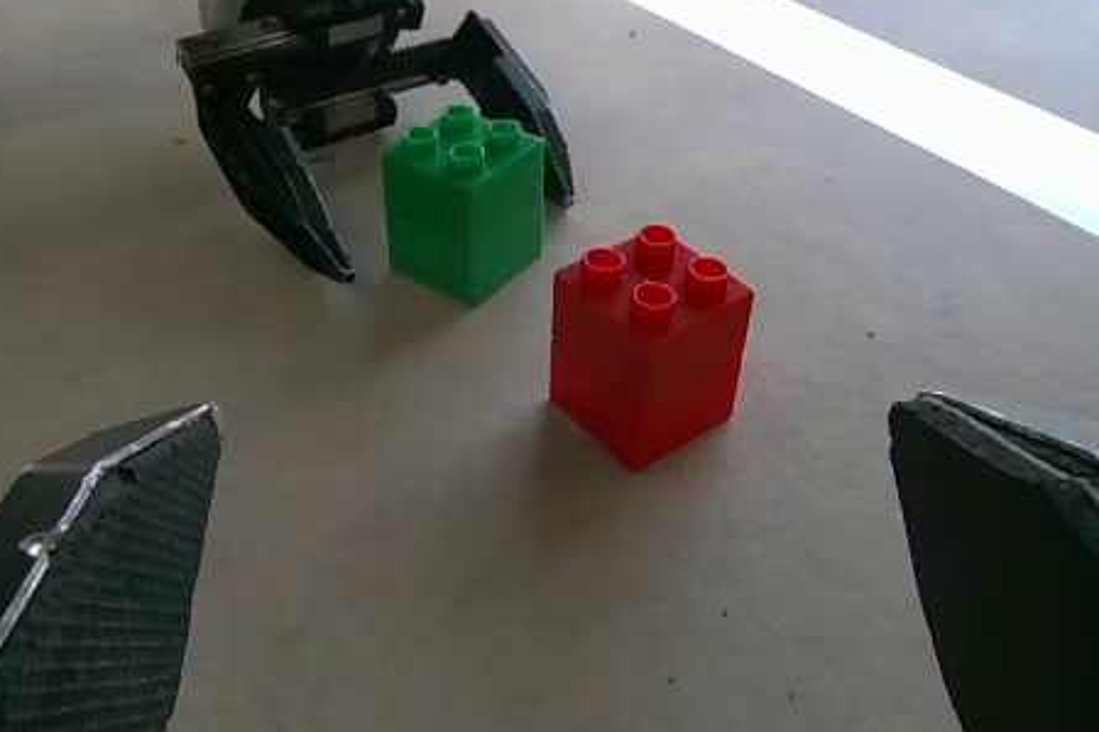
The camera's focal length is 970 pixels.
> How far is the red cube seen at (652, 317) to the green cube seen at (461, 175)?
72 millimeters.
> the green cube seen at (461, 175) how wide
41 millimeters.
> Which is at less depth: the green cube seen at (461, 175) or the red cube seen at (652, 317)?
The red cube.
